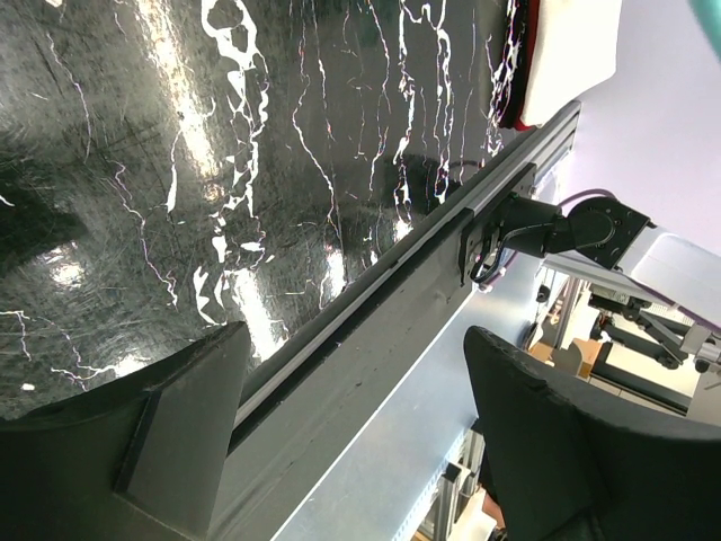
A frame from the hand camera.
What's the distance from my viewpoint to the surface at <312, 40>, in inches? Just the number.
8.5
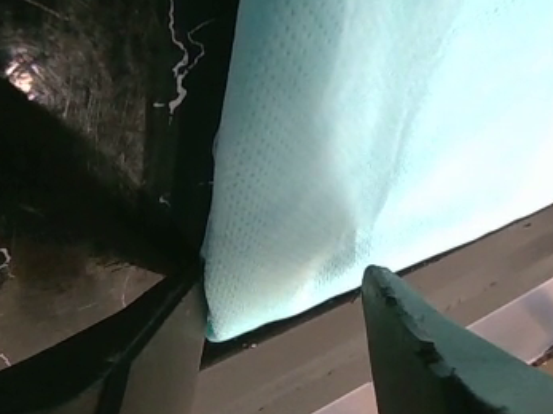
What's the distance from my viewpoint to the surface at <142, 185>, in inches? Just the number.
4.6
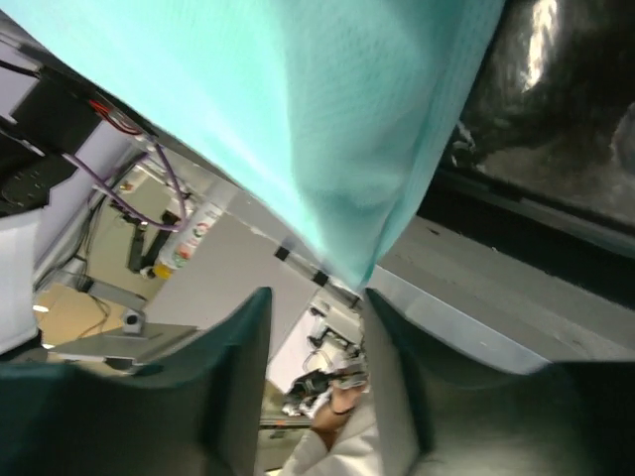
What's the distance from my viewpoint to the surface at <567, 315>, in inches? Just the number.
5.5
